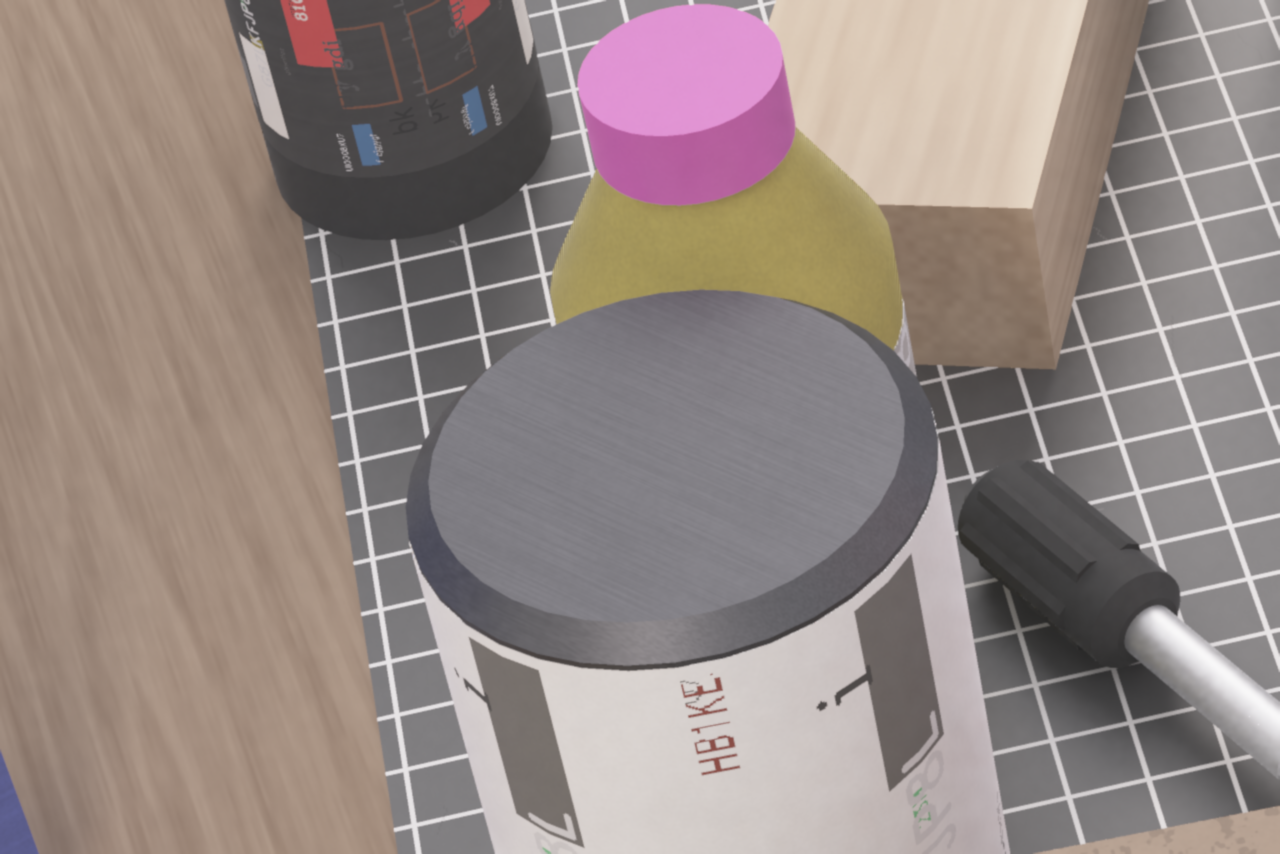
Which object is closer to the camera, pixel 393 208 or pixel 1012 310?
pixel 1012 310

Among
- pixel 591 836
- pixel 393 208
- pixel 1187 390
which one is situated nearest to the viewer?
pixel 591 836

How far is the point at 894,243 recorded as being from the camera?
0.81 meters

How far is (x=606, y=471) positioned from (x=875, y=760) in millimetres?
54

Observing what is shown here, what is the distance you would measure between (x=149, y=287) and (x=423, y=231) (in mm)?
51

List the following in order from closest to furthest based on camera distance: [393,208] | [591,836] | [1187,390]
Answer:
1. [591,836]
2. [1187,390]
3. [393,208]

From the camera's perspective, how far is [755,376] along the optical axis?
67.2 cm

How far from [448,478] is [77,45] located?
0.30 m

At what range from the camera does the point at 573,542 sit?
25.71 inches

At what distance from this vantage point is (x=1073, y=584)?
2.508ft

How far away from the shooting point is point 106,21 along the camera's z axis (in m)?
0.95

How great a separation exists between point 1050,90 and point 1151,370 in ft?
0.17

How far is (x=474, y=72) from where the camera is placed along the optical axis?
86.4cm

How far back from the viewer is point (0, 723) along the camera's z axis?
80.7cm

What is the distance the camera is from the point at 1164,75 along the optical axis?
2.885 ft

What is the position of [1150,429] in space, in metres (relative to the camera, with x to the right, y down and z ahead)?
(0.085, 0.000, 0.812)

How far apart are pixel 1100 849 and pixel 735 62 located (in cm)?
14.4

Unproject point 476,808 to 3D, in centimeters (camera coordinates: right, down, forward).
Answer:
(-2.6, 6.1, 77.3)

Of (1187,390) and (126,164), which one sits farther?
(126,164)

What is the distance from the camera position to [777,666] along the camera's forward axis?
2.109ft

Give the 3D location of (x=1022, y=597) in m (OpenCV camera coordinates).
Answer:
(0.062, 0.027, 0.782)
